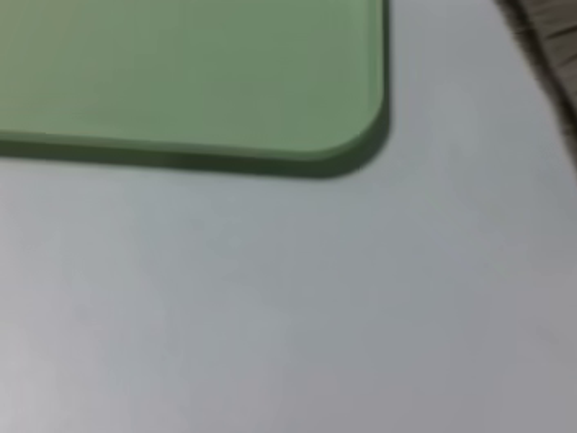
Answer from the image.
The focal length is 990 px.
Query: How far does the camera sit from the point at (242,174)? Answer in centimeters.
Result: 40.5 centimeters.
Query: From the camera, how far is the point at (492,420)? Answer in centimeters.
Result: 36.4 centimeters.
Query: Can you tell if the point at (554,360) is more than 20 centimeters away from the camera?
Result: Yes.
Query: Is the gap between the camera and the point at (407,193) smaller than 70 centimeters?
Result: Yes.
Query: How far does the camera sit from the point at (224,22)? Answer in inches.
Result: 17.3 inches.
